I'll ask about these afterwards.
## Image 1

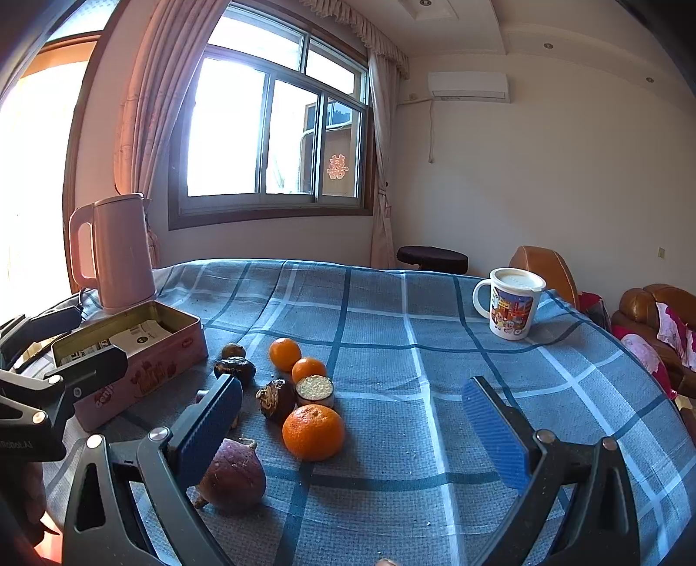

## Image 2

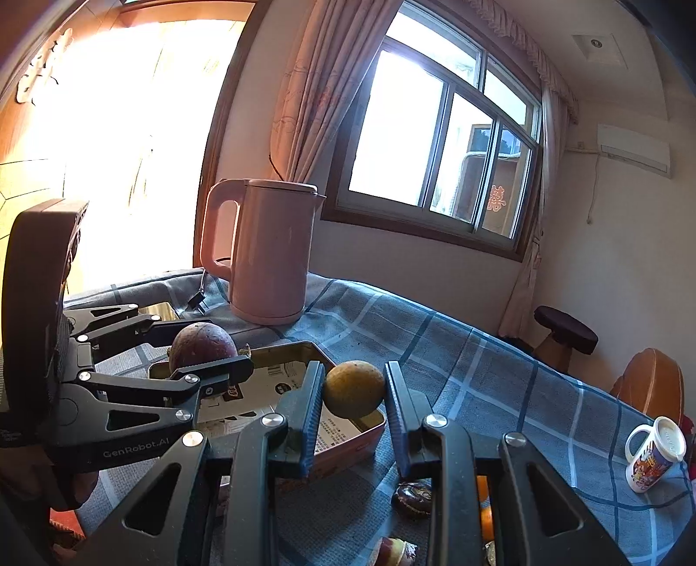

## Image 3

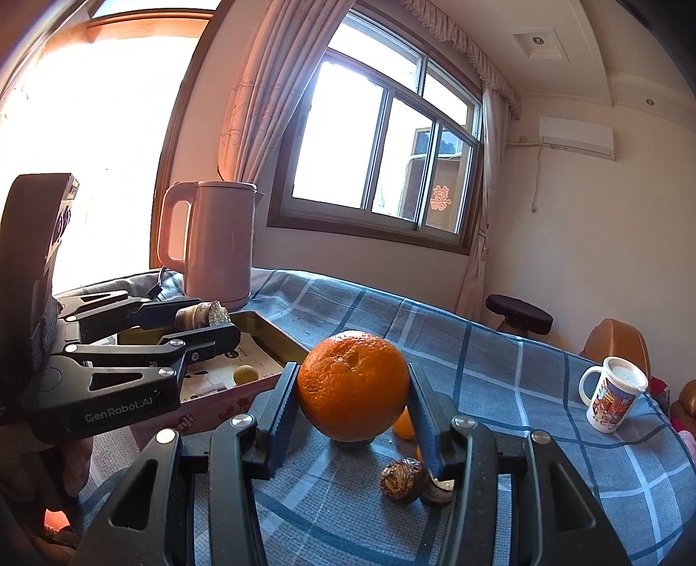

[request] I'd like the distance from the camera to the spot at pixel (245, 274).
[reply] 18.7 inches
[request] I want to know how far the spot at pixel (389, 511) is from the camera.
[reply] 6.1 inches
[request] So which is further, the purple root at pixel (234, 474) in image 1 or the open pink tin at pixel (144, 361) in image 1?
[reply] The open pink tin
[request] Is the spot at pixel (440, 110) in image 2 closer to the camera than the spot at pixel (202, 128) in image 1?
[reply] No
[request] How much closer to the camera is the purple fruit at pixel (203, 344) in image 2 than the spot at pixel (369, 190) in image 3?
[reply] 53.5 inches
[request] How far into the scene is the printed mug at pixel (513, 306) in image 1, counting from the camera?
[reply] 13.9 inches
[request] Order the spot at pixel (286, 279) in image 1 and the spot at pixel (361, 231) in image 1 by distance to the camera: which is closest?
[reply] The spot at pixel (286, 279) in image 1
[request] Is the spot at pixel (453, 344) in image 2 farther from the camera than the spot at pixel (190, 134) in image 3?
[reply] No
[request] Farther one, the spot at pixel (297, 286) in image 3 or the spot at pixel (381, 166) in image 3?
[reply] The spot at pixel (381, 166) in image 3
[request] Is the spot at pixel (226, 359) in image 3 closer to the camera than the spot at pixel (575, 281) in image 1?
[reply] Yes
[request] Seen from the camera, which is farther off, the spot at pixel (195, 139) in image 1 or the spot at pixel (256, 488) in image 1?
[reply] The spot at pixel (195, 139) in image 1
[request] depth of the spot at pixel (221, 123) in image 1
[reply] 44.0 inches
